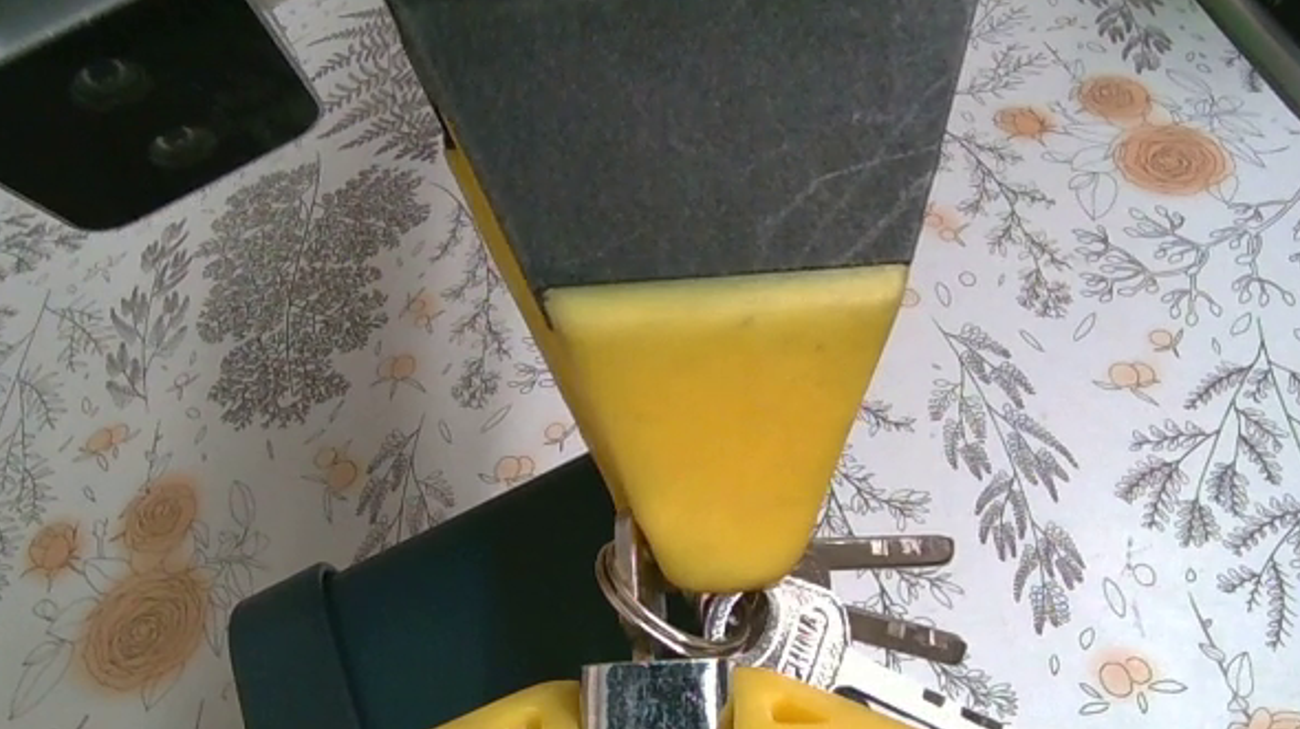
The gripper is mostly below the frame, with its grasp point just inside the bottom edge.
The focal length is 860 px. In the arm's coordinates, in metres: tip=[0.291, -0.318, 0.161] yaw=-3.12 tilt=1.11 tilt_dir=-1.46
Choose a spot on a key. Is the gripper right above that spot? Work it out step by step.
Key: pixel (805, 644)
Spot straight below the gripper: (656, 718)
Offset right in the image ≈ 0.017 m
Offset up in the image ≈ 0.012 m
Image right, in the arm's axes = (cos(yaw), sin(yaw)) = (cos(-3.12), sin(-3.12)) = (-1.000, -0.022)
Image up, in the arm's axes = (-sin(yaw), cos(yaw)) = (0.022, -1.000)
Move = offset right × image right + offset up × image up = 0.017 × (-1.000, -0.022) + 0.012 × (0.022, -1.000) = (-0.017, -0.012) m
New position = tip + move = (0.291, -0.318) + (-0.017, -0.012) = (0.274, -0.330) m
Length of the move = √((-0.017)² + (-0.012)²) = 0.021 m
Lined up (within 0.02 m)? 0.021 ≥ 0.02, so no
